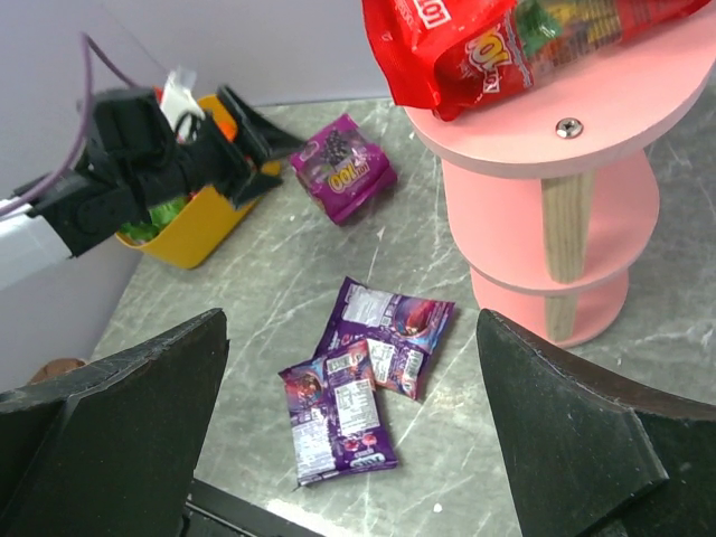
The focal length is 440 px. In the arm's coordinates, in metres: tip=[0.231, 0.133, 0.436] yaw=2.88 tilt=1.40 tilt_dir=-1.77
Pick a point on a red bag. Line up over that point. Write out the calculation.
Red bag: pixel (451, 56)
Going straight down, the gripper lands at: (505, 456)
Error right in the picture ~ 0.043 m (as if seen from straight overhead; perspective puts the point's pixel left of the landing spot)
Error up in the picture ~ 0.148 m
Picture right, in the arm's axes = (cos(yaw), sin(yaw)) = (cos(2.88), sin(2.88)) = (-0.966, 0.259)
Picture up, in the arm's axes = (-sin(yaw), cos(yaw)) = (-0.259, -0.966)
Move = error right * picture right + error up * picture up = 0.043 * (-0.966, 0.259) + 0.148 * (-0.259, -0.966) = (-0.080, -0.132) m
New position = tip + move = (0.231, 0.133) + (-0.080, -0.132) = (0.151, 0.001) m
Length of the move = sqrt((-0.080)**2 + (-0.132)**2) = 0.154 m
Already lined up (within 0.02 m)? 0.154 >= 0.02, so no
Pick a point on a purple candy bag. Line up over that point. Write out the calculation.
Purple candy bag: pixel (341, 439)
Going straight down, the gripper lands at: (505, 456)
Error right in the picture ~ -0.187 m
Error up in the picture ~ 0.023 m
Picture right, in the arm's axes = (cos(yaw), sin(yaw)) = (cos(2.88), sin(2.88)) = (-0.966, 0.259)
Picture up, in the arm's axes = (-sin(yaw), cos(yaw)) = (-0.259, -0.966)
Move = error right * picture right + error up * picture up = -0.187 * (-0.966, 0.259) + 0.023 * (-0.259, -0.966) = (0.175, -0.071) m
New position = tip + move = (0.231, 0.133) + (0.175, -0.071) = (0.406, 0.062) m
Length of the move = sqrt(0.175**2 + (-0.071)**2) = 0.189 m
Already lined up (within 0.02 m)? 0.189 >= 0.02, so no
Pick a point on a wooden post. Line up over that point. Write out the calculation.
Wooden post: pixel (565, 195)
Going straight down, the gripper lands at: (505, 456)
Error right in the picture ~ 0.089 m
Error up in the picture ~ 0.109 m
Picture right, in the arm's axes = (cos(yaw), sin(yaw)) = (cos(2.88), sin(2.88)) = (-0.966, 0.259)
Picture up, in the arm's axes = (-sin(yaw), cos(yaw)) = (-0.259, -0.966)
Move = error right * picture right + error up * picture up = 0.089 * (-0.966, 0.259) + 0.109 * (-0.259, -0.966) = (-0.114, -0.082) m
New position = tip + move = (0.231, 0.133) + (-0.114, -0.082) = (0.117, 0.051) m
Length of the move = sqrt((-0.114)**2 + (-0.082)**2) = 0.140 m
Already lined up (within 0.02 m)? 0.140 >= 0.02, so no
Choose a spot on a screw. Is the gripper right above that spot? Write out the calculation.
Screw: pixel (571, 128)
Going straight down, the gripper lands at: (505, 456)
Error right in the picture ~ 0.095 m
Error up in the picture ~ 0.121 m
Picture right, in the arm's axes = (cos(yaw), sin(yaw)) = (cos(2.88), sin(2.88)) = (-0.966, 0.259)
Picture up, in the arm's axes = (-sin(yaw), cos(yaw)) = (-0.259, -0.966)
Move = error right * picture right + error up * picture up = 0.095 * (-0.966, 0.259) + 0.121 * (-0.259, -0.966) = (-0.123, -0.092) m
New position = tip + move = (0.231, 0.133) + (-0.123, -0.092) = (0.108, 0.041) m
Length of the move = sqrt((-0.123)**2 + (-0.092)**2) = 0.154 m
Lined up (within 0.02 m)? 0.154 >= 0.02, so no
